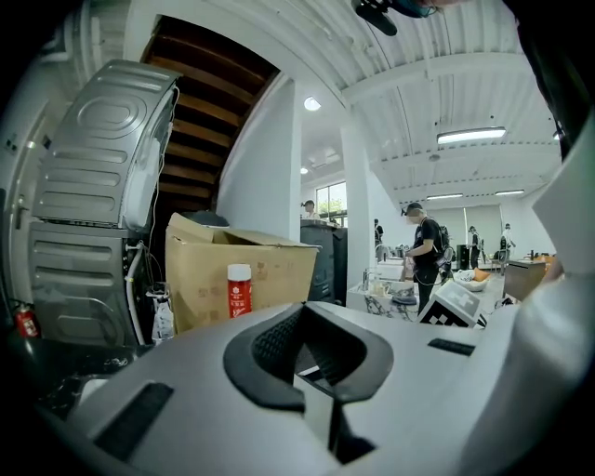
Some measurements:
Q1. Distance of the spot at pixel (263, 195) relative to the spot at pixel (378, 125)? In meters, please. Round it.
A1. 2.1 metres

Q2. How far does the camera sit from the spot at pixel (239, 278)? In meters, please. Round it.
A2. 0.3 metres

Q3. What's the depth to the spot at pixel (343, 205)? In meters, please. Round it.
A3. 6.4 metres

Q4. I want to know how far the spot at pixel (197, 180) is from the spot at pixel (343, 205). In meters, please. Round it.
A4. 6.0 metres

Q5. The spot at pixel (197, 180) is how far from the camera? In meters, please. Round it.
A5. 1.5 metres

